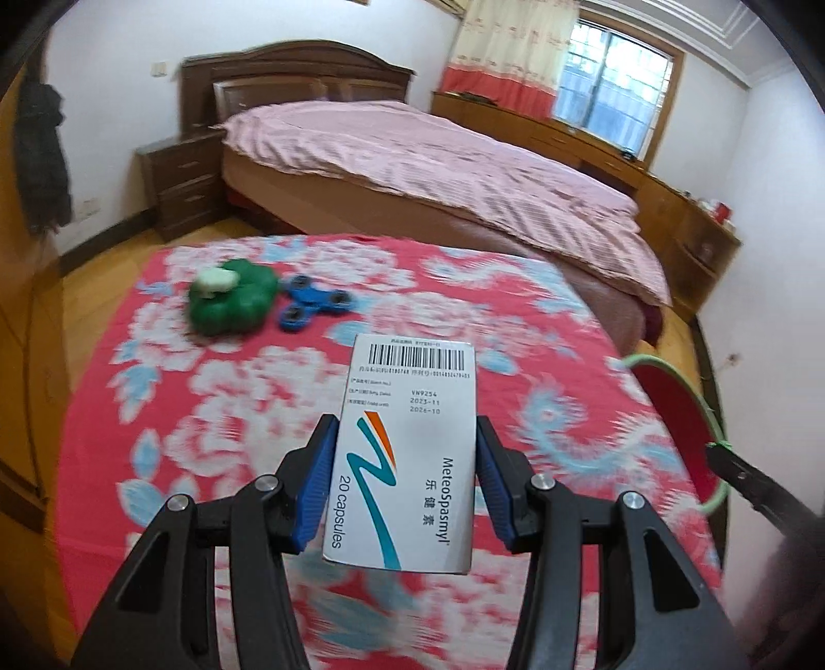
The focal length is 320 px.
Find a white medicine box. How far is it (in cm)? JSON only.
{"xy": [408, 454], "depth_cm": 10.2}
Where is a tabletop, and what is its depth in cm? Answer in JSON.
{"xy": [207, 392], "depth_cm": 19.9}
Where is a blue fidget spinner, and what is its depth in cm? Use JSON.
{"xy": [310, 304], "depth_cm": 27.4}
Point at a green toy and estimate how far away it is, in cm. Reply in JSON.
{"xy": [232, 304], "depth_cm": 23.2}
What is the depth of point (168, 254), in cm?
30.7
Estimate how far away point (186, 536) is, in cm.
5.0
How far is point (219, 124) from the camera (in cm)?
119.1
